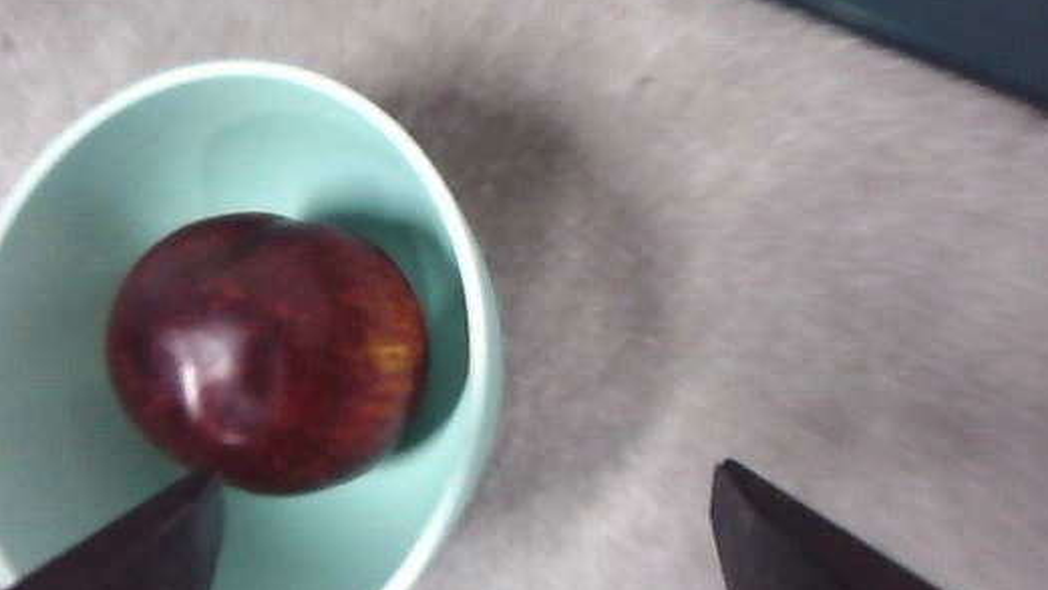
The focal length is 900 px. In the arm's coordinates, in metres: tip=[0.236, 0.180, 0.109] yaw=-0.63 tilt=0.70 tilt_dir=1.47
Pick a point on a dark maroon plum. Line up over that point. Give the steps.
Dark maroon plum: at (268, 343)
Spot straight below the gripper: (614, 489)
Offset right in the picture ≈ -0.050 m
Offset up in the picture ≈ 0.026 m
Picture right, in the arm's axes = (cos(yaw), sin(yaw)) = (cos(-0.63), sin(-0.63)) = (0.808, -0.589)
Picture up, in the arm's axes = (-sin(yaw), cos(yaw)) = (0.589, 0.808)
Move = offset right × picture right + offset up × picture up = -0.050 × (0.808, -0.589) + 0.026 × (0.589, 0.808) = (-0.025, 0.050) m
Goal = tip + move = (0.236, 0.180) + (-0.025, 0.050) = (0.211, 0.230) m
Length of the move = √((-0.025)² + 0.050²) = 0.056 m
Already lined up (within 0.02 m)? 0.056 ≥ 0.02, so no
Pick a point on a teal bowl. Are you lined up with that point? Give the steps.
Teal bowl: at (210, 137)
Spot straight below the gripper: (614, 489)
Offset right in the picture ≈ -0.081 m
Offset up in the picture ≈ 0.077 m
Picture right, in the arm's axes = (cos(yaw), sin(yaw)) = (cos(-0.63), sin(-0.63)) = (0.808, -0.589)
Picture up, in the arm's axes = (-sin(yaw), cos(yaw)) = (0.589, 0.808)
Move = offset right × picture right + offset up × picture up = -0.081 × (0.808, -0.589) + 0.077 × (0.589, 0.808) = (-0.020, 0.110) m
Goal = tip + move = (0.236, 0.180) + (-0.020, 0.110) = (0.216, 0.290) m
Length of the move = √((-0.020)² + 0.110²) = 0.112 m
Lined up (within 0.02 m)? 0.112 ≥ 0.02, so no
